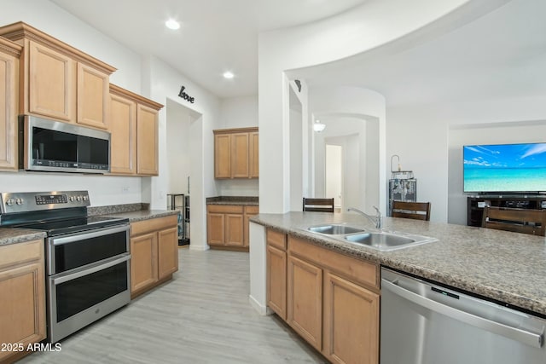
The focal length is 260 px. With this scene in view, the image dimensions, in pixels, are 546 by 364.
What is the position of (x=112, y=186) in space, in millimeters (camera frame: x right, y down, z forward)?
(-1984, 53, 3260)

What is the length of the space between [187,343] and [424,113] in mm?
6245

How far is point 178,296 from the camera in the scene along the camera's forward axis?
2.98 meters

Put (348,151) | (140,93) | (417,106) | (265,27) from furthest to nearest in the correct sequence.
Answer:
1. (348,151)
2. (417,106)
3. (140,93)
4. (265,27)

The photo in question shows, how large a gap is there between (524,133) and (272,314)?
22.3 feet

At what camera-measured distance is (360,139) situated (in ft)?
23.1

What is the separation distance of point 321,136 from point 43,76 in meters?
5.89

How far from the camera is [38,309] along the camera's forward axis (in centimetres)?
193

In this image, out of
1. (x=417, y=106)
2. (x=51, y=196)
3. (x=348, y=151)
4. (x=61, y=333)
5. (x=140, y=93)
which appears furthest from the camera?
(x=348, y=151)

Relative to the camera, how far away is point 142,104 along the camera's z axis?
339cm

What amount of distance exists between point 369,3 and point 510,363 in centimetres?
272

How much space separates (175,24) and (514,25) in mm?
3757

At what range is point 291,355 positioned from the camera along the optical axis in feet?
6.44

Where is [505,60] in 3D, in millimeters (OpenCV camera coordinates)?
(3281, -1722, 3729)

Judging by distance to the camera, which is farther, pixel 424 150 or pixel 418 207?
pixel 424 150

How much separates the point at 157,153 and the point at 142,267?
4.97 ft

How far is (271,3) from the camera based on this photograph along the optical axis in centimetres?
256

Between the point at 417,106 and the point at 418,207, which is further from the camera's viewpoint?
the point at 417,106

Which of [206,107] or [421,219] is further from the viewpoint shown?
[206,107]

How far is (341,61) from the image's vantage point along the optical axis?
106 inches

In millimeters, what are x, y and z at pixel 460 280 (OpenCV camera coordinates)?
(713, 377, 1006)

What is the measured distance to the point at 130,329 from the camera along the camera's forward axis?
7.57 feet

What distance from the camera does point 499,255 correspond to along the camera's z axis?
131 centimetres
